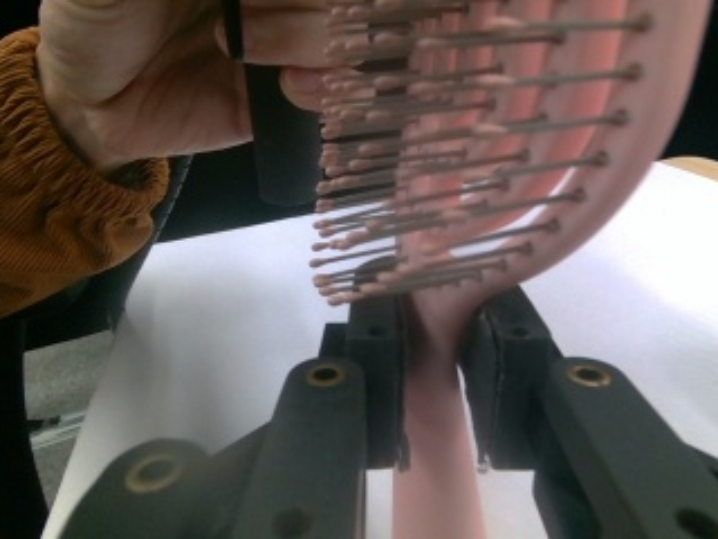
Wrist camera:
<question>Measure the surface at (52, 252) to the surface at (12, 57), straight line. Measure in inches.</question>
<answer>3.0</answer>
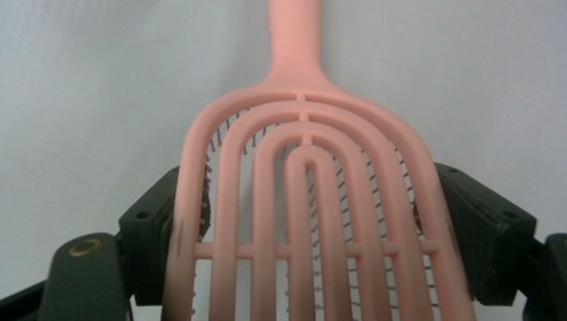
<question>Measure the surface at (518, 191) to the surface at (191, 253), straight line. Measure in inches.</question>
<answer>6.7</answer>
